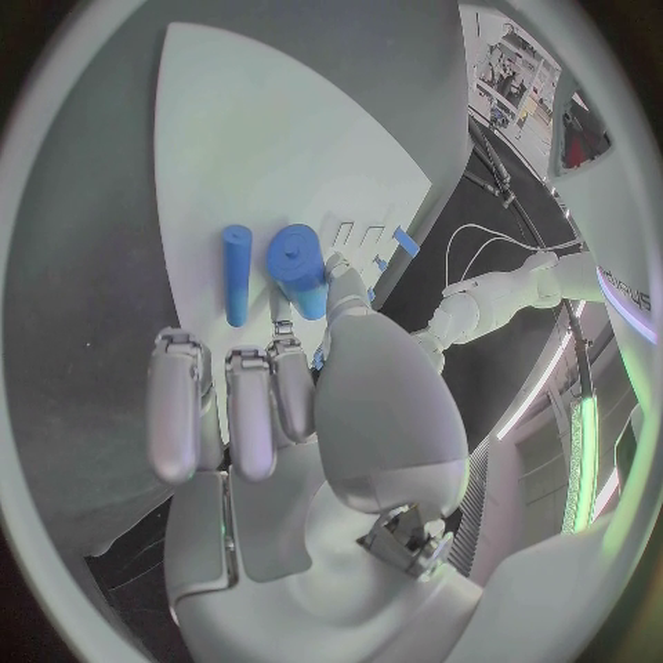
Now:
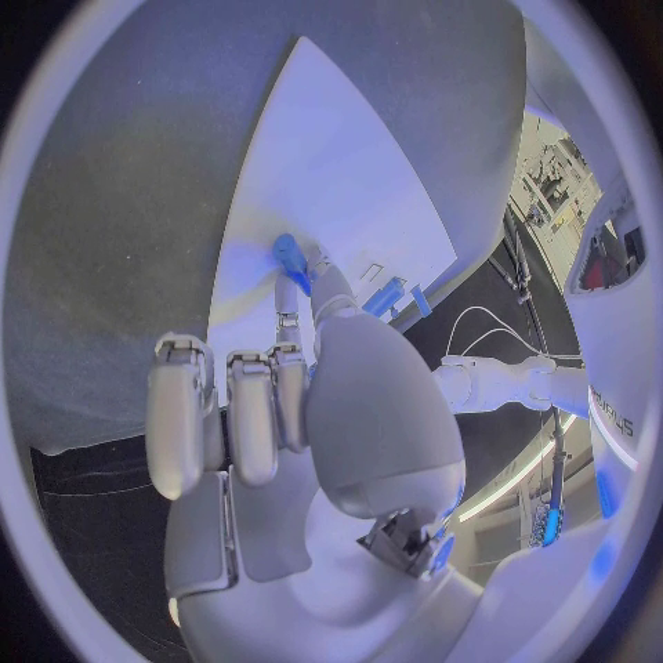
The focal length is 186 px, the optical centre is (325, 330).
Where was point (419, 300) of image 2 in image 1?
[404, 242]
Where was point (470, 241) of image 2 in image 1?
[440, 161]
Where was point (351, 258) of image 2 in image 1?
[317, 228]
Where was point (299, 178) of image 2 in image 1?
[222, 169]
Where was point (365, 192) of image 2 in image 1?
[306, 149]
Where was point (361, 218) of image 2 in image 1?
[312, 180]
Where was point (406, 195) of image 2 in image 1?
[356, 134]
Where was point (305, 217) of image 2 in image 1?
[247, 207]
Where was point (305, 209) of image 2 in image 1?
[243, 198]
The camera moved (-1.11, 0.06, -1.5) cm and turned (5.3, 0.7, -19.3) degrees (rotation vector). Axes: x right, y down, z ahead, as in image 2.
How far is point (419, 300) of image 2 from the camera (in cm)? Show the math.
In image 1: (404, 242)
Lens distortion: too large to triangulate
Depth by eye ≈ 26.9 cm
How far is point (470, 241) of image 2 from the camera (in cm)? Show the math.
In image 1: (440, 161)
Lens distortion: too large to triangulate
Depth by eye ≈ 27.7 cm
